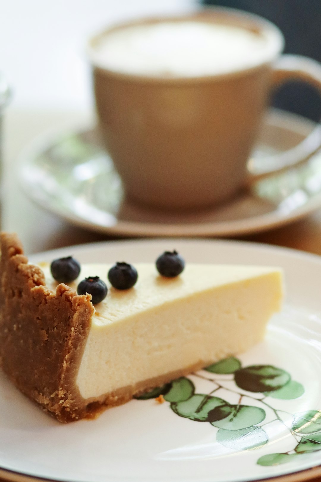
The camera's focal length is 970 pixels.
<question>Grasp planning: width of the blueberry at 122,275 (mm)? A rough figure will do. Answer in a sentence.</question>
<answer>To fit around the blueberry at 122,275, the fingers should spread 12 millimetres.</answer>
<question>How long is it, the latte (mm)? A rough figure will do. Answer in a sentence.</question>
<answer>The real-world length of the latte comes to approximately 90 millimetres.</answer>
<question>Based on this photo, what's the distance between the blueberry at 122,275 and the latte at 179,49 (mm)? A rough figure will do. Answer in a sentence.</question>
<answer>The straight-line distance between the blueberry at 122,275 and the latte at 179,49 is 159 millimetres.</answer>
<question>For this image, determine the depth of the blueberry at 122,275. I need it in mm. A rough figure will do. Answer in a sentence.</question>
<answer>The camera sees the blueberry at 122,275 at a depth of 399 millimetres.</answer>
